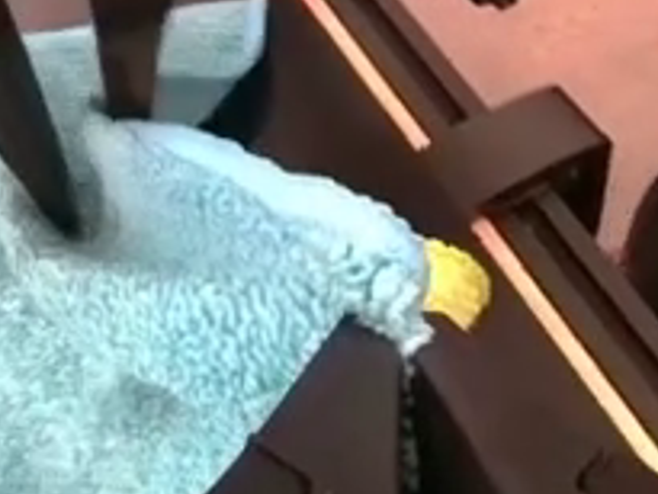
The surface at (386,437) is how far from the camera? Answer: Its depth is about 0.077 metres.
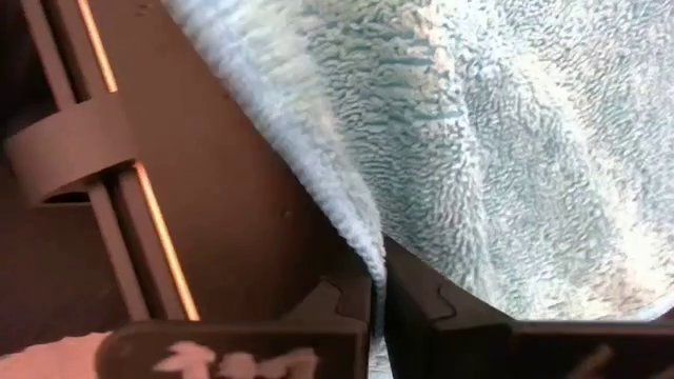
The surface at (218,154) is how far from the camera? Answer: Its depth is about 0.122 metres.
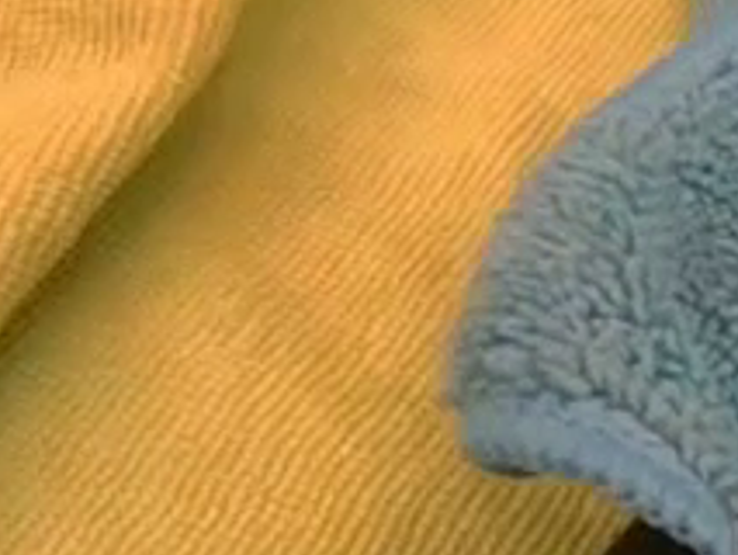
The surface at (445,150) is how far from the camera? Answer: Its depth is about 0.173 metres.
